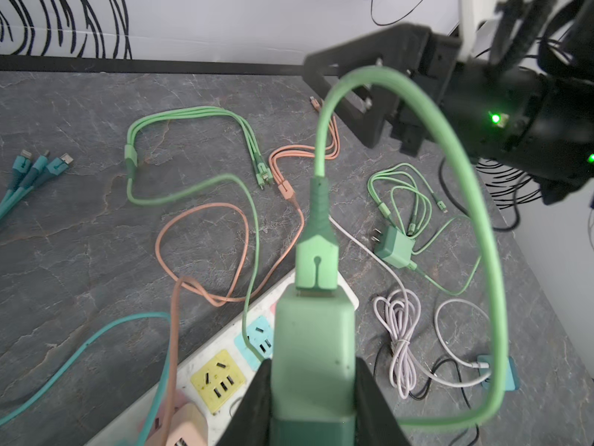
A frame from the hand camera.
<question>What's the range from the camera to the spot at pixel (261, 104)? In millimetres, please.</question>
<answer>375 millimetres</answer>
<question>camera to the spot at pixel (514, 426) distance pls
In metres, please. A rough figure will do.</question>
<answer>0.33 metres</answer>
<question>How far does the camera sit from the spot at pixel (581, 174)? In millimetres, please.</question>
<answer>143 millimetres</answer>
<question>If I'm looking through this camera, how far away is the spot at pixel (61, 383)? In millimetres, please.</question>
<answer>210 millimetres</answer>
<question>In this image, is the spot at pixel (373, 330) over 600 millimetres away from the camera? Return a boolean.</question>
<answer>False</answer>
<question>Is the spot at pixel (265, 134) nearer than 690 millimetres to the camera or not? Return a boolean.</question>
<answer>True</answer>
